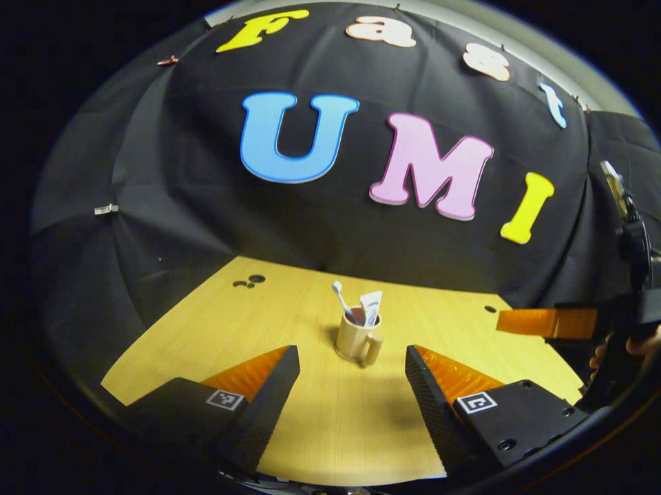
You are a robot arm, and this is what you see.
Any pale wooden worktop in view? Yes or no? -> Yes.
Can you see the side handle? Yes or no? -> Yes.
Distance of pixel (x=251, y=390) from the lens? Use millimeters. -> 83 millimetres.
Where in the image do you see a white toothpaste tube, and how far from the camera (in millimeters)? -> (x=369, y=306), 356 millimetres
